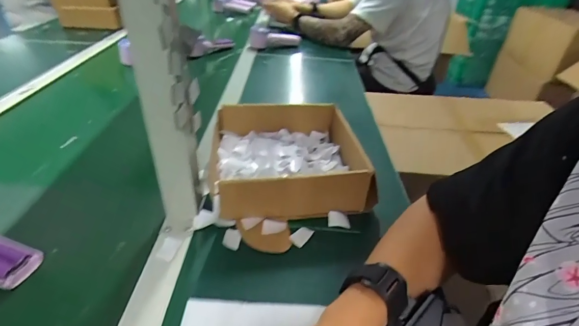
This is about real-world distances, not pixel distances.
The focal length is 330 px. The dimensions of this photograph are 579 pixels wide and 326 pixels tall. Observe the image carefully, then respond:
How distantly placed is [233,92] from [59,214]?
2.885ft

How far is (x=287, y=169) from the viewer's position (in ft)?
1.646

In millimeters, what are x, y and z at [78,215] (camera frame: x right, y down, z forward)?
(-316, 78, 500)

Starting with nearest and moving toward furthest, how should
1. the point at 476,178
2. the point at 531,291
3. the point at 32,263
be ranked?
the point at 531,291
the point at 476,178
the point at 32,263

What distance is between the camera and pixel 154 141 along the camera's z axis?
0.369 metres

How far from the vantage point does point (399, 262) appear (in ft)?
1.204

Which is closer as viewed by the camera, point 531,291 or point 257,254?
point 531,291

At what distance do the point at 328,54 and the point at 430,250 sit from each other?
2.617ft

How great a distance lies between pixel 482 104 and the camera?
0.948m

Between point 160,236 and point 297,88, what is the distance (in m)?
0.890

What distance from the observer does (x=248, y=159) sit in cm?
50.8

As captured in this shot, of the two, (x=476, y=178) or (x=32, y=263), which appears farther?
(x=32, y=263)

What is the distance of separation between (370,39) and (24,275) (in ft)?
3.966

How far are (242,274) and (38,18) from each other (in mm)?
1524

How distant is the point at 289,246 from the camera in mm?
416

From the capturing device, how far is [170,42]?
314 mm

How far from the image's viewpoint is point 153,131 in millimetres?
360

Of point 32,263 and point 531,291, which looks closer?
point 531,291

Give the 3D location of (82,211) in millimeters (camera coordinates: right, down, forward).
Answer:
(-310, 72, 500)

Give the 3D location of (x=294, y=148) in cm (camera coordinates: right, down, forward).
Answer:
(0.9, -2.3, 55.2)

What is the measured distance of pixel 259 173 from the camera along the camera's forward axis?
1.540 feet

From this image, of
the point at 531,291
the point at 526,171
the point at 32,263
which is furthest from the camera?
the point at 32,263

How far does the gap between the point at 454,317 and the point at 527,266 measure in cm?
15.0
